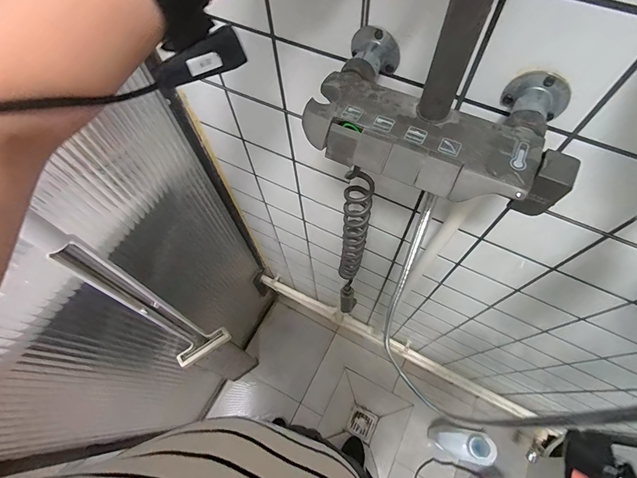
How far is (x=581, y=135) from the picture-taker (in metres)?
0.267

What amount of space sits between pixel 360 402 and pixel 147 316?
2.932ft

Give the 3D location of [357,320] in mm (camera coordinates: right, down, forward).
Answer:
(132, 269, 1098)

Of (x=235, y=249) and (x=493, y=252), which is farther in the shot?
(x=235, y=249)

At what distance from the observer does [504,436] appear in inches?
42.85

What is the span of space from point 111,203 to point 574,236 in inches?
29.33

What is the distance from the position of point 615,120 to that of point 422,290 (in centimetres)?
48.3

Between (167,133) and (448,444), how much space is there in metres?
1.158

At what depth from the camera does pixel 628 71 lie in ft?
0.710

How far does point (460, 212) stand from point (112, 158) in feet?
1.848

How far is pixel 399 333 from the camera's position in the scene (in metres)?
1.088

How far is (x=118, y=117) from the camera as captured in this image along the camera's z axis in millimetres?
518

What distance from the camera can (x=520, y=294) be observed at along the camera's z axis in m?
0.516

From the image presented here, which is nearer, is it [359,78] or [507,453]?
[359,78]

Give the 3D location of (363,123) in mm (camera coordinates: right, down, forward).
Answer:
(35, -88, 249)

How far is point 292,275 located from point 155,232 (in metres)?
0.591

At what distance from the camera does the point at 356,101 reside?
26.0cm

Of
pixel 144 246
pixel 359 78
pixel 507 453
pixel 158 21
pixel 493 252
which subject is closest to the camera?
pixel 158 21

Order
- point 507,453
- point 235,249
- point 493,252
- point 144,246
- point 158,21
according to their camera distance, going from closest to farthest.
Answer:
1. point 158,21
2. point 493,252
3. point 144,246
4. point 235,249
5. point 507,453

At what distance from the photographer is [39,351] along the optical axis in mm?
574

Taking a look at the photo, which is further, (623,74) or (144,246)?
(144,246)

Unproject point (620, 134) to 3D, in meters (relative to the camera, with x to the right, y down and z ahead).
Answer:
(0.244, -0.084, 0.253)

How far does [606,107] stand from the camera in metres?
0.241
